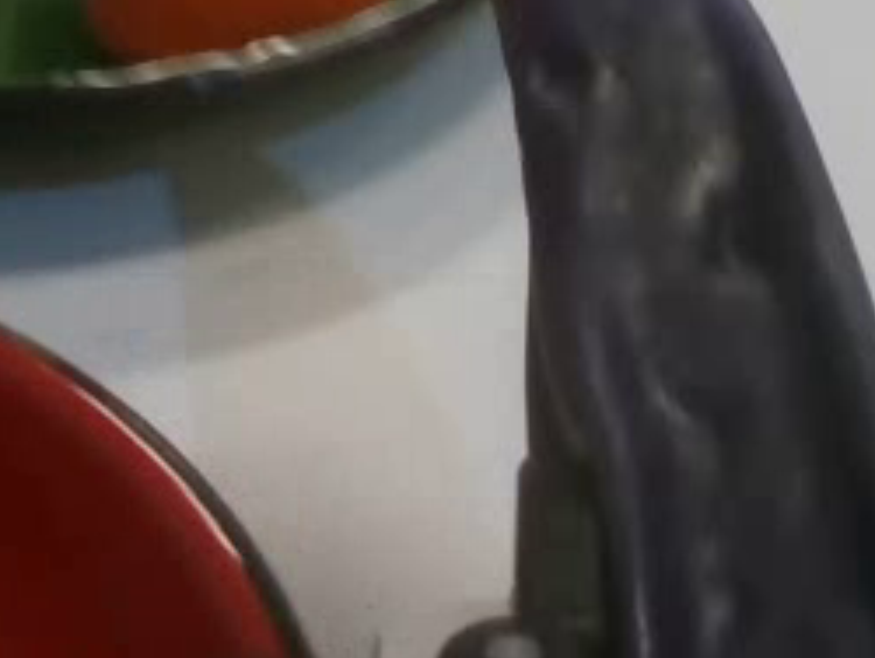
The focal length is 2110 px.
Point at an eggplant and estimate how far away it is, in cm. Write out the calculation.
Position in the image: (715, 393)
Opposite edges: (531, 347), (859, 274)
Size in pixels = sqrt((859 - 531)^2 + (347 - 274)^2) = 336 px
Physical size: about 2.9 cm
Distance = focal length * physical size / size in pixels = 2110 * 2.9 / 336 = 18.2 cm
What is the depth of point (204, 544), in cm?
25.8
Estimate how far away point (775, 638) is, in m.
0.169
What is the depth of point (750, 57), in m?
0.196
